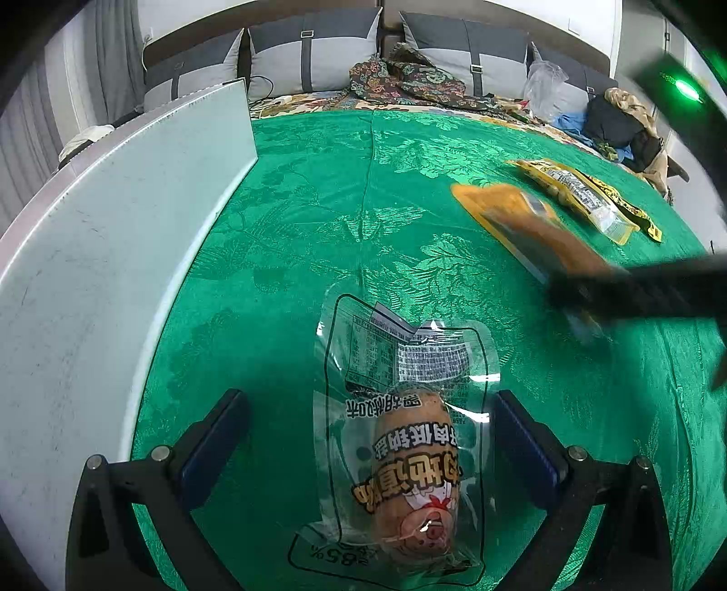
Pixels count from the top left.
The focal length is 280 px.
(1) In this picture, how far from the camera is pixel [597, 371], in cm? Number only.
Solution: 11.3
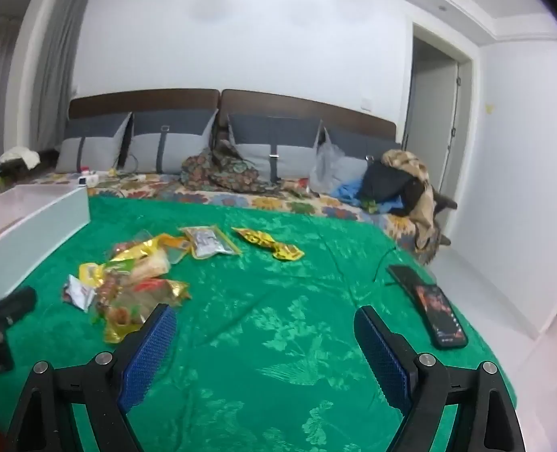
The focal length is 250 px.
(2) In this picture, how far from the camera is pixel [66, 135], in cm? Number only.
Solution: 119.9
